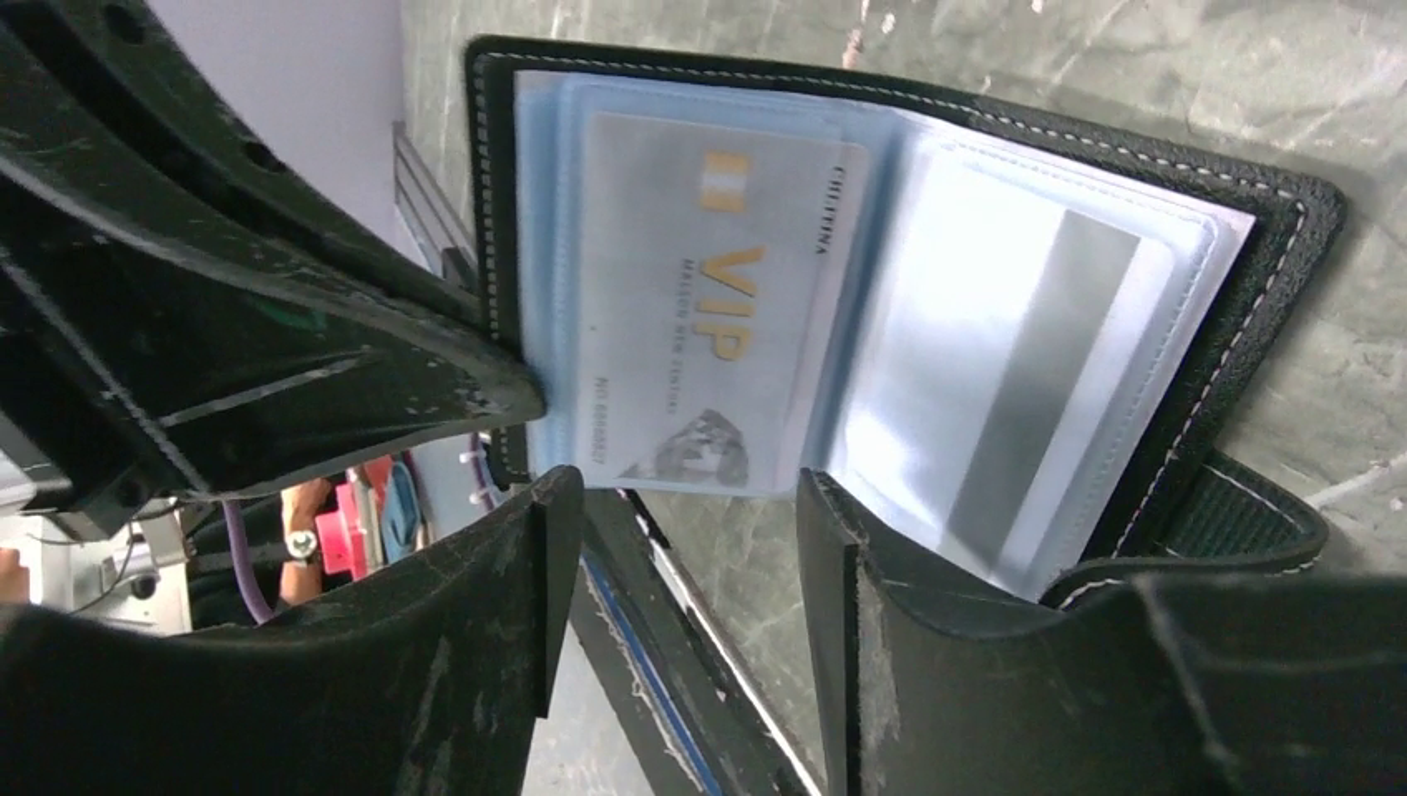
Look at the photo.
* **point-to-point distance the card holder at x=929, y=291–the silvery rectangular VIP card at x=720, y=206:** 0.044m
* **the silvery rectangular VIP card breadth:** 0.053m
